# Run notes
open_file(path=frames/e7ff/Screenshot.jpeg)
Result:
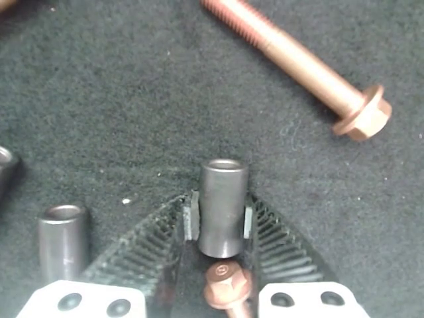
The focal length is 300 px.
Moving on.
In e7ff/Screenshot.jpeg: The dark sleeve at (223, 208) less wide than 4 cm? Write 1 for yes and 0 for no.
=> 1
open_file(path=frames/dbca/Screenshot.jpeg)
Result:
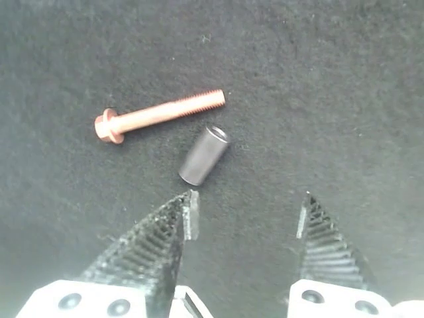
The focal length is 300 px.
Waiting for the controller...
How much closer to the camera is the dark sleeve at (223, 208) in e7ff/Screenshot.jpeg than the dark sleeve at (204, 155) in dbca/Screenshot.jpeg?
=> 6.2 cm.
